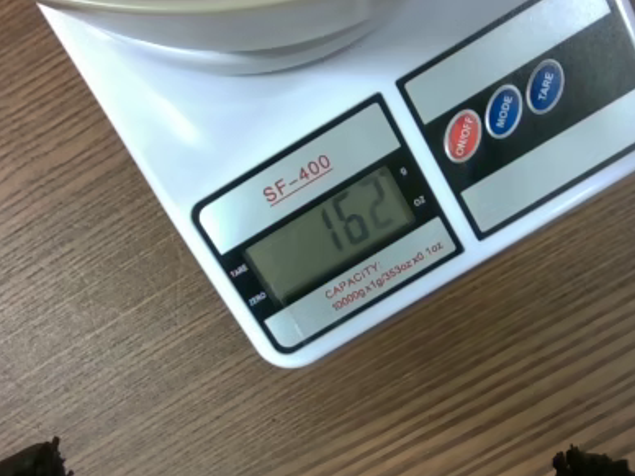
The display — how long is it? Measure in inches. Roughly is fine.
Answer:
2 inches
